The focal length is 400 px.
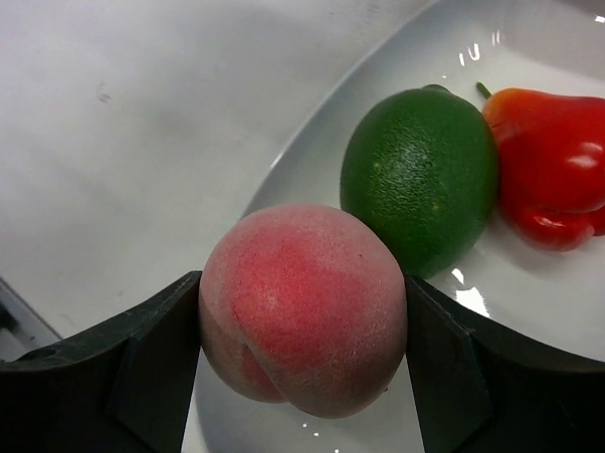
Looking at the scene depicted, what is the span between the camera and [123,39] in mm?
288

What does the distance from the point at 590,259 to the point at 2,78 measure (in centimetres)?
40.4

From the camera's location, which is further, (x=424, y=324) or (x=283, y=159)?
(x=283, y=159)

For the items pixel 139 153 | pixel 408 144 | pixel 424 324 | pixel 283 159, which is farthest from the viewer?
pixel 139 153

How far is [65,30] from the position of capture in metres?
0.303

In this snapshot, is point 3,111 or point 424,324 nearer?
point 424,324

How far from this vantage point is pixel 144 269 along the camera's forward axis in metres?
0.231

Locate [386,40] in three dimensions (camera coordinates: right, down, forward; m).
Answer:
(0.044, -0.097, 0.205)

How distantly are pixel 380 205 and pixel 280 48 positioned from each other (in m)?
0.150

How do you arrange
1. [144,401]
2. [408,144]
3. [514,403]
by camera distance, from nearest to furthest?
[514,403] < [144,401] < [408,144]

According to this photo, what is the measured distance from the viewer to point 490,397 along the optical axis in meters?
0.073

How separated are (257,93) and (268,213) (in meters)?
0.146

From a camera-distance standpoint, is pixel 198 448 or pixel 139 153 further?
pixel 139 153

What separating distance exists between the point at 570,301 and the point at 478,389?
0.412ft

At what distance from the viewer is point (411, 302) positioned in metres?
0.127

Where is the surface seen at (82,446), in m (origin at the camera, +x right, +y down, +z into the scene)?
(-0.038, 0.038, 0.068)

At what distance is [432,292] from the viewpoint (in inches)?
4.68

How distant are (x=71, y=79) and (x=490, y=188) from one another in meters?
0.291

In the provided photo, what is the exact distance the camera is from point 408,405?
0.176 metres

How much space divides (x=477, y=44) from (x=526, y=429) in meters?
0.209

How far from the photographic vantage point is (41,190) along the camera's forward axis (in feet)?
0.864

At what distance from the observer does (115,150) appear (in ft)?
0.854

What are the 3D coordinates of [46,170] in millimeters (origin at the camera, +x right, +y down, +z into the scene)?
(-175, -38, 268)
